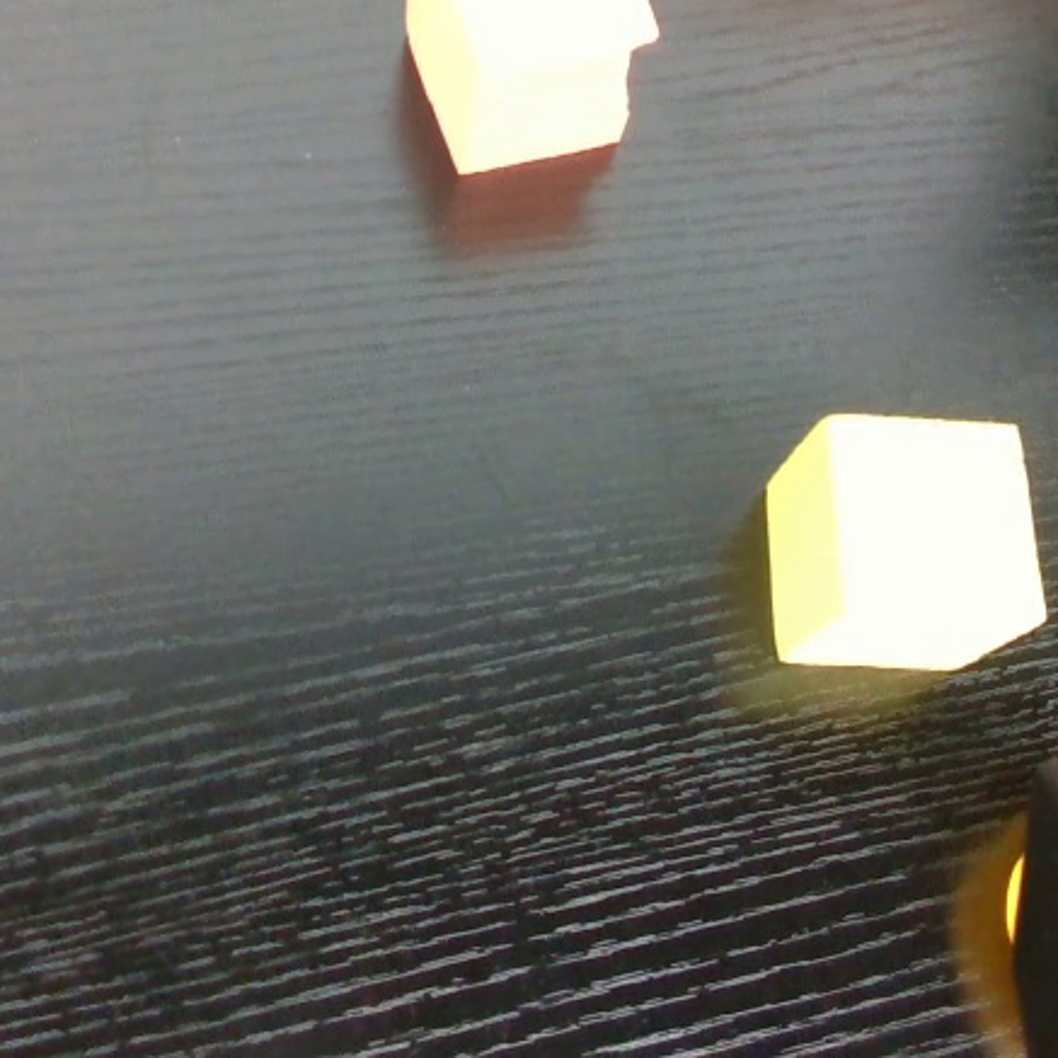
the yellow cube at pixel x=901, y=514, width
49 millimeters.
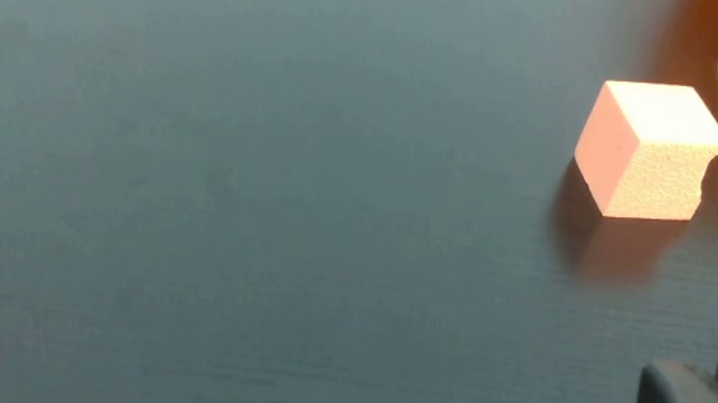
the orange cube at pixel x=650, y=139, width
54 millimeters.
